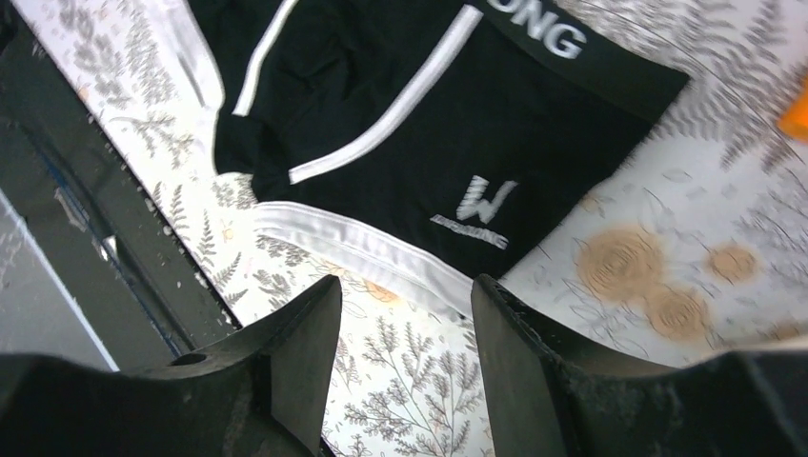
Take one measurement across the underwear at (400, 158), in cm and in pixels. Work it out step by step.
Physical span ≈ 25.7 cm
Opposite edges: (215, 158), (625, 158)
Apparent span = 625 − 215 = 410 px
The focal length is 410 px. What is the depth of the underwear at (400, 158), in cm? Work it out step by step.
Distance = focal length × physical span ÷ apparent span = 410 × 25.7 ÷ 410 = 25.7 cm
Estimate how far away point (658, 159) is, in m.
0.22
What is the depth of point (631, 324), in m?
0.24
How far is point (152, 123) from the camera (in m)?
0.31
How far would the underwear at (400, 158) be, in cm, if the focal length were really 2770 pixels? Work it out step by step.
Distance = focal length × physical span ÷ apparent span = 2770 × 25.7 ÷ 410 = 173.6 cm
